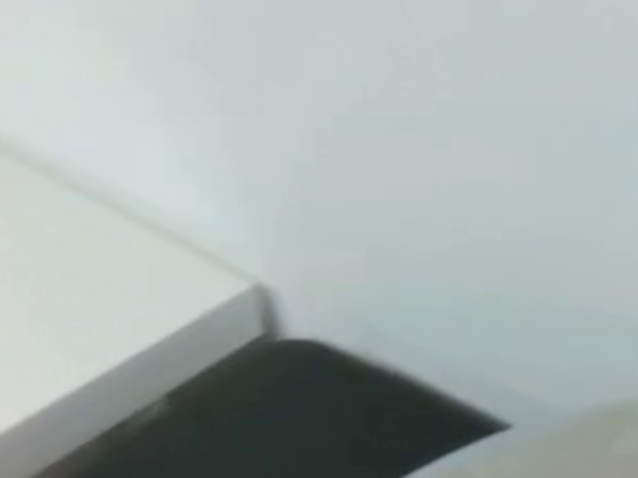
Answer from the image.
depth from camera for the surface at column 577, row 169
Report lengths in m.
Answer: Approximately 0.387 meters.
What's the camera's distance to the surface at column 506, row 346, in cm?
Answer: Looks like 45.0 centimeters.
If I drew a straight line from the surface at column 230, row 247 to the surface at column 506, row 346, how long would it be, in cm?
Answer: The distance is about 14.7 centimeters.
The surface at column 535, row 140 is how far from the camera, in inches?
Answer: Estimated at 15.5 inches.
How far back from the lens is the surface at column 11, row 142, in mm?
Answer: Approximately 640 millimeters.
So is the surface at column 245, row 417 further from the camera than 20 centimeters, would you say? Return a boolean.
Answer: true
